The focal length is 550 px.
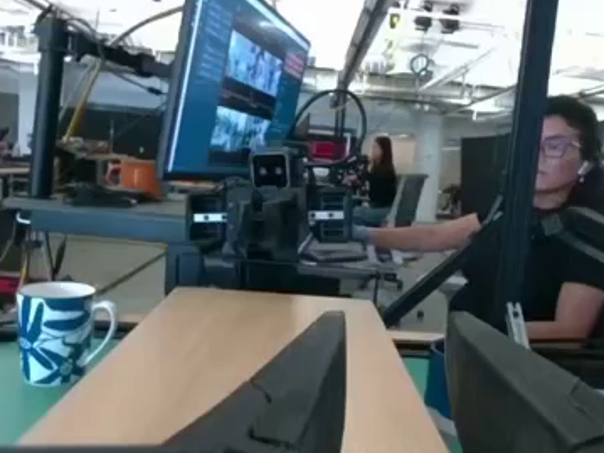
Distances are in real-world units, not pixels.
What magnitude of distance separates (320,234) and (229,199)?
0.384ft

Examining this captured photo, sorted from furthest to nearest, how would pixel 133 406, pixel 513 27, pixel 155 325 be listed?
pixel 513 27, pixel 155 325, pixel 133 406

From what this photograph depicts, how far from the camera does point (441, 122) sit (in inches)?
180.35

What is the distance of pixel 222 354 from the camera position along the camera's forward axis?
0.34 metres

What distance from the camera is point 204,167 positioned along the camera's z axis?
115.8 centimetres

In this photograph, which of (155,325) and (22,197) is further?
(22,197)

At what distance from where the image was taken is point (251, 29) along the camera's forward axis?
3.963ft

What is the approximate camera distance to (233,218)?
1.864 ft

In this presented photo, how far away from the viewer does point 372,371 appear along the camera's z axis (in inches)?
13.12

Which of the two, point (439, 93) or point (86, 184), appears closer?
point (86, 184)

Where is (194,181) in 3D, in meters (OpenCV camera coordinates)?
(-0.219, -0.093, 1.144)

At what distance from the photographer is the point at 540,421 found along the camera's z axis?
6.2 centimetres

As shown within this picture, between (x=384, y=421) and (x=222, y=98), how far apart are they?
976 mm

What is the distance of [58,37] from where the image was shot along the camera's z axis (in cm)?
116.7

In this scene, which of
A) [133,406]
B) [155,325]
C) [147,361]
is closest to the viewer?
[133,406]

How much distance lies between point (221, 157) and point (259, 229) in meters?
0.68

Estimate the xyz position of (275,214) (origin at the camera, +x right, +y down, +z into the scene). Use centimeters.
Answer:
(-2.7, -1.2, 56.6)

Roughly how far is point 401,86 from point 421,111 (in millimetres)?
275

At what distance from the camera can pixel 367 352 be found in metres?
0.36

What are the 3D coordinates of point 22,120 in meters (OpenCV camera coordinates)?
(-2.363, -0.899, 4.842)

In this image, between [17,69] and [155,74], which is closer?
[155,74]

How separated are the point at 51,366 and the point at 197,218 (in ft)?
0.73

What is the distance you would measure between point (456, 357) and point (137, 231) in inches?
46.49
